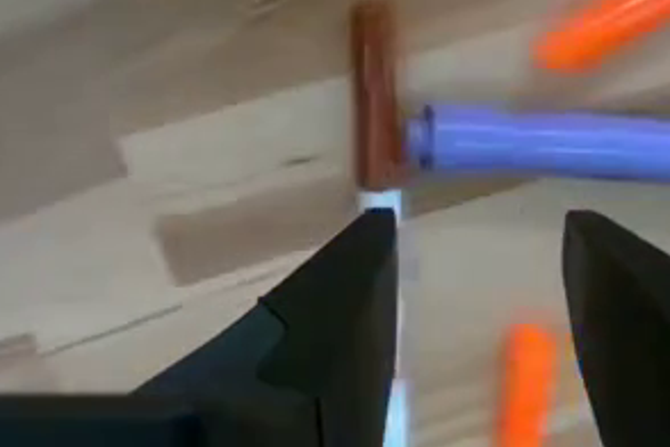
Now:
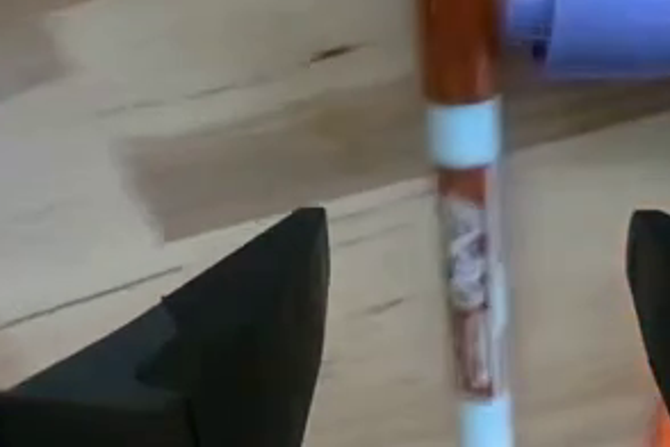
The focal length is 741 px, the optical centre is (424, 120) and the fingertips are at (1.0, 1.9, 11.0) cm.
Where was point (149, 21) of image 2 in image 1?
[185, 142]
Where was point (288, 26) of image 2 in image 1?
[271, 145]
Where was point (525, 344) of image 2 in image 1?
[416, 344]
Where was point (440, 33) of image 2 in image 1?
[368, 150]
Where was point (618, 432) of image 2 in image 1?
[475, 405]
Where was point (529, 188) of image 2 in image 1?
[416, 241]
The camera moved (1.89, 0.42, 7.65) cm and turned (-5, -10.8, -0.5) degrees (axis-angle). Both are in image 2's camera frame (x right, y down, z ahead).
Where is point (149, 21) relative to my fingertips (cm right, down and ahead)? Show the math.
Match in image 1: (185, 142)
Lens distortion: small
Corrected for the turn = (185, 142) rotated by (5, 10.8, 0.5) degrees = (332, 76)
Shift in x = 332 - 149 = 183 px
Pixels from centre = 332 - 424 = -92 px
Depth = (focal length * move right - pixels from centre * move ahead) / shift = (741 * 1.89 - (-92) * 7.65) / 183 = (1400.49 - (-703.8)) / 183 = 2104.29 / 183 = 11.5 cm
Right of the camera = (x - centre x) * depth / focal length = (149 - 424) * 11.5 / 741 = -4.3 cm
Down from the camera = (y - centre y) * depth / focal length = (21 - 120) * 11.5 / 741 = -1.5 cm
Offset = (right, down, depth) - fingertips = (-4.3, -1.5, 11.5) - (1.0, 1.9, 11.0) = (-5.3, -3.4, 0.5) cm
If I closed now, would that point be between the fingertips? no
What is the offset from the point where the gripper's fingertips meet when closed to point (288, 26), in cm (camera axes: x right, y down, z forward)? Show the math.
Match in image 1: (271, 145)
Lens distortion: small
Corrected for the turn = (271, 145) rotated by (5, 10.8, 0.5) degrees = (413, 80)
Shift in x = 413 - 288 = 125 px
Pixels from centre = 413 - 424 = -11 px
Depth = (focal length * move right - pixels from centre * move ahead) / shift = (741 * 1.89 - (-11) * 7.65) / 125 = (1400.49 - (-84.15)) / 125 = 1484.64 / 125 = 11.9 cm
Right of the camera = (x - centre x) * depth / focal length = (288 - 424) * 11.9 / 741 = -2.2 cm
Down from the camera = (y - centre y) * depth / focal length = (26 - 120) * 11.9 / 741 = -1.5 cm
Offset = (right, down, depth) - fingertips = (-2.2, -1.5, 11.9) - (1.0, 1.9, 11.0) = (-3.2, -3.4, 0.9) cm
If I closed now, would that point be between the fingertips? no
